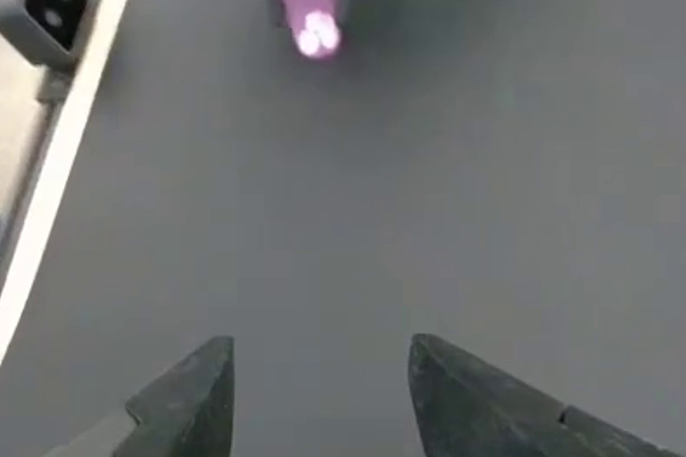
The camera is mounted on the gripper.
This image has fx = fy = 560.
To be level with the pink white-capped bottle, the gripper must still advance 0.174 metres.
